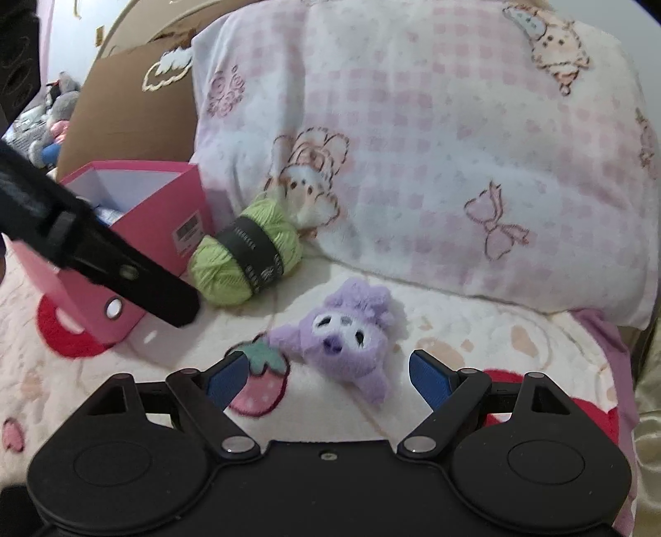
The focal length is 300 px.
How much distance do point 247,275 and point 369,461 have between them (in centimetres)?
24.6

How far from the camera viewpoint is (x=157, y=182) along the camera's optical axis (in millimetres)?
357

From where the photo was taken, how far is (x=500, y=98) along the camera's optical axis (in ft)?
0.779

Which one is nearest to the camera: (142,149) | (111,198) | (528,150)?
(528,150)

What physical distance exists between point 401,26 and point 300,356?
1.230 ft

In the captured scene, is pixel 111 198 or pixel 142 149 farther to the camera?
pixel 142 149

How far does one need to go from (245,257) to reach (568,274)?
1.066 feet

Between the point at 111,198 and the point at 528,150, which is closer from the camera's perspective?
the point at 528,150

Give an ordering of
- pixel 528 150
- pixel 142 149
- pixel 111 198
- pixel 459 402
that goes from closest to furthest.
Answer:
pixel 459 402, pixel 528 150, pixel 111 198, pixel 142 149

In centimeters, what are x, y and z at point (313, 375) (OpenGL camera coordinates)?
(-1.2, -7.5, -25.1)

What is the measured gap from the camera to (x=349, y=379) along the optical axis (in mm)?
238

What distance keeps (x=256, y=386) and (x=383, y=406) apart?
0.344ft

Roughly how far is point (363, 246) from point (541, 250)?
19.0 centimetres

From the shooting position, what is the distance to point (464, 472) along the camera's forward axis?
0.046 m

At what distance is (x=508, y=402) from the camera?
7.6 centimetres

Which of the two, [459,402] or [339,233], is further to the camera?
[339,233]

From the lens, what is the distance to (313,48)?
29.5 centimetres

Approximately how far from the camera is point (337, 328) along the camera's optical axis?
0.802 feet

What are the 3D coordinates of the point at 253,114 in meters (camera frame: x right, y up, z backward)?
(-0.094, 0.215, -0.335)

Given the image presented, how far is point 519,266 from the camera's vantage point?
26.9cm

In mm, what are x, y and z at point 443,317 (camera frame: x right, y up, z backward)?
(115, -31, -292)

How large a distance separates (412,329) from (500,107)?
249 mm

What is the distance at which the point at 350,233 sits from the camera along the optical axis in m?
0.326
